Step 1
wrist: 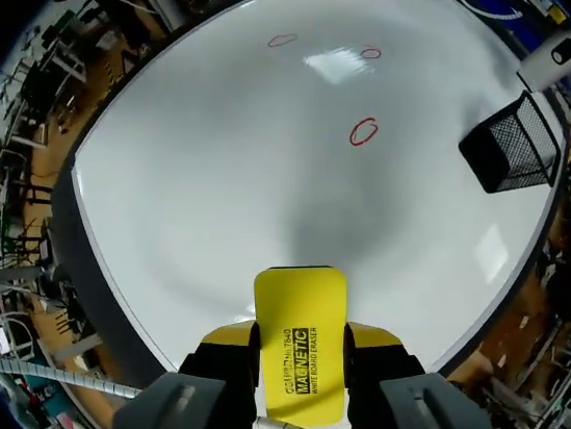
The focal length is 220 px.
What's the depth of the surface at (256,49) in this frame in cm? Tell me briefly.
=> About 21.7cm.
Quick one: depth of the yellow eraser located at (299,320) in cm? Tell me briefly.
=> It's roughly 9.4cm from the lens.
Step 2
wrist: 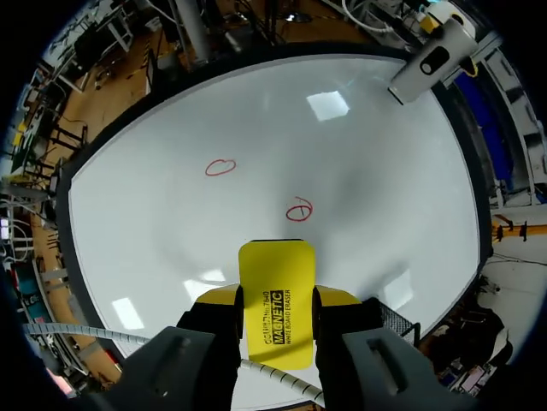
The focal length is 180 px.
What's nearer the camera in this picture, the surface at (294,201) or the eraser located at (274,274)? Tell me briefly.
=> The eraser located at (274,274) is nearer the lens.
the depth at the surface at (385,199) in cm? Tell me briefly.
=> Depth: 21.9cm.
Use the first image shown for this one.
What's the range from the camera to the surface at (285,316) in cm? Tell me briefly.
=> The surface at (285,316) sits about 9.5cm away.
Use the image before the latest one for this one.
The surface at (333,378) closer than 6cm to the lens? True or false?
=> False.
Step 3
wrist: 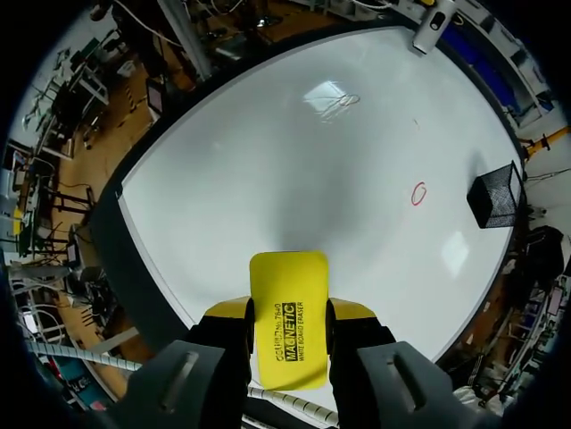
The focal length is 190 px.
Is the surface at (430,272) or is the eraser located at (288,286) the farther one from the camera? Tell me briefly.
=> The farther one is the surface at (430,272).
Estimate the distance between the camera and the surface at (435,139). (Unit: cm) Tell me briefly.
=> The camera is 21.5cm from the surface at (435,139).
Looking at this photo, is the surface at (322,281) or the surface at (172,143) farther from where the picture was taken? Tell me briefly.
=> The surface at (172,143) is further away.
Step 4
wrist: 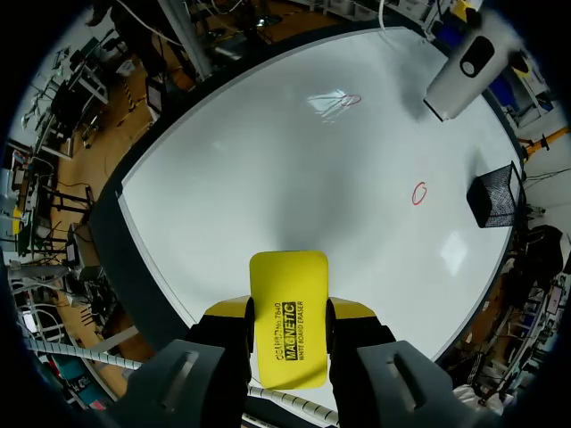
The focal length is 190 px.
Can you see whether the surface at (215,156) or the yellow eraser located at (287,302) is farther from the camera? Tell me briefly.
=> Looks like the surface at (215,156).
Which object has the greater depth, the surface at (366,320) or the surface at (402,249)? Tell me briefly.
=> The surface at (402,249) sits farther back.
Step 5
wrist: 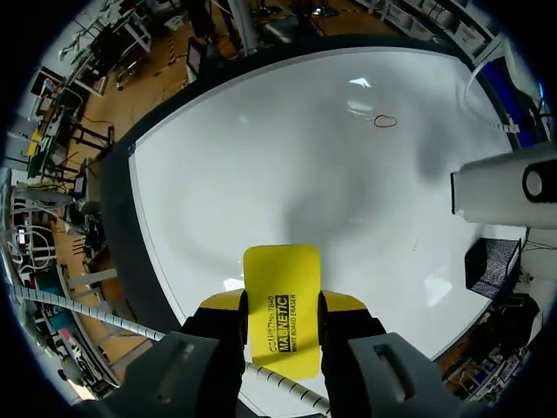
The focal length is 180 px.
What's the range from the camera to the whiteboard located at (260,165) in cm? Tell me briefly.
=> It's roughly 20.6cm from the lens.
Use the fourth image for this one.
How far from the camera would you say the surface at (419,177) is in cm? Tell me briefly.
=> About 21.1cm.
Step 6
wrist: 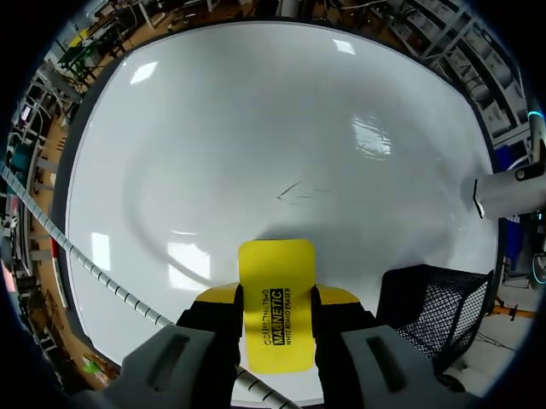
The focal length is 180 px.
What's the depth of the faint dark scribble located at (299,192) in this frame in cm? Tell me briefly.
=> I'd estimate 15.1cm.
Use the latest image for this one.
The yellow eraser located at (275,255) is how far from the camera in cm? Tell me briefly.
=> It's 10.3cm away.
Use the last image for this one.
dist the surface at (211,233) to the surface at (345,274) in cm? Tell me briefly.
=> Straight line: 12.2cm.
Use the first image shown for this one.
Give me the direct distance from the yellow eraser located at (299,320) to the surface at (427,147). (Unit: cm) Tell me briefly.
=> About 20.7cm, straight-line.
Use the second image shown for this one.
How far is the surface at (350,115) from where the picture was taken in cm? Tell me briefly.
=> Maybe 22.4cm.
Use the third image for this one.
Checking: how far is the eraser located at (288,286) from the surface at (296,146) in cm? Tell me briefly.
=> About 17.4cm, straight-line.
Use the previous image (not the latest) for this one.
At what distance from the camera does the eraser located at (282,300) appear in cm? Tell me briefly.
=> Somewhere near 10.1cm.
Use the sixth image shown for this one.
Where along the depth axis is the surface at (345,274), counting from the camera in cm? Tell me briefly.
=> Maybe 14.4cm.
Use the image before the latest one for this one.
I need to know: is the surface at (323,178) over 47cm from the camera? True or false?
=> False.
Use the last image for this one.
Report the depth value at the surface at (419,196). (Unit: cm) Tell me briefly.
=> The depth is 15.8cm.
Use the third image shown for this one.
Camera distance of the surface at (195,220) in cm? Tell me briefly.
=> Looks like 21.3cm.
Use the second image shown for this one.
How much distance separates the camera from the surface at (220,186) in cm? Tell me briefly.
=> Around 20.8cm.
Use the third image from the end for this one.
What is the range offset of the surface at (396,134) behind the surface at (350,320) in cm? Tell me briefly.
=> 14.4cm more distance.
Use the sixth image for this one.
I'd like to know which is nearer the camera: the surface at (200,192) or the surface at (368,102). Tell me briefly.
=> I'd say the surface at (200,192).
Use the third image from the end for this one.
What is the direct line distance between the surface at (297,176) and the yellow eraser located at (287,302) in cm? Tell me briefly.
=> About 15.2cm.
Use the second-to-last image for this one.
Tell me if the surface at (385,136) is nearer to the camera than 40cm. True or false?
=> True.
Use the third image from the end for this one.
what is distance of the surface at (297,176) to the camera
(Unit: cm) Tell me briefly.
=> I'd estimate 21.4cm.
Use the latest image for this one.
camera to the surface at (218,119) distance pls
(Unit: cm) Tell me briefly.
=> That's 15.5cm.
